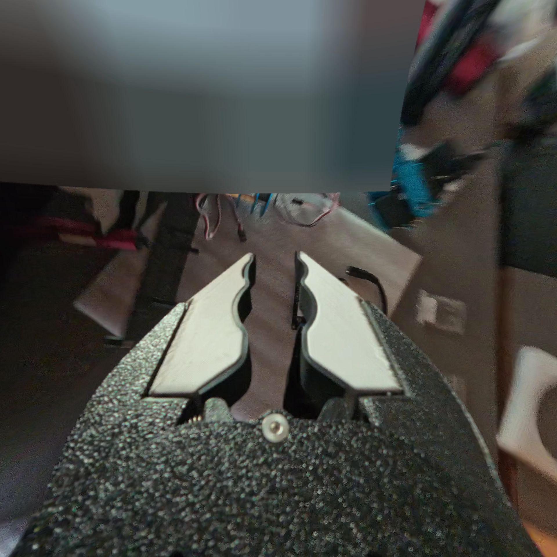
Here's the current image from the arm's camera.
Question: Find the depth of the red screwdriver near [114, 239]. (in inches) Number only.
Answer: 9

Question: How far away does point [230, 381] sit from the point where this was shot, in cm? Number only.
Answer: 7

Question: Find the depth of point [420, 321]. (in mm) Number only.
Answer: 284

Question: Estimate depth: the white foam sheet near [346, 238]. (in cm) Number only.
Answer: 30

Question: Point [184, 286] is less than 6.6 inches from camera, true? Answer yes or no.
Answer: No

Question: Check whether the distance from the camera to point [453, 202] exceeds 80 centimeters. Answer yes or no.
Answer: No

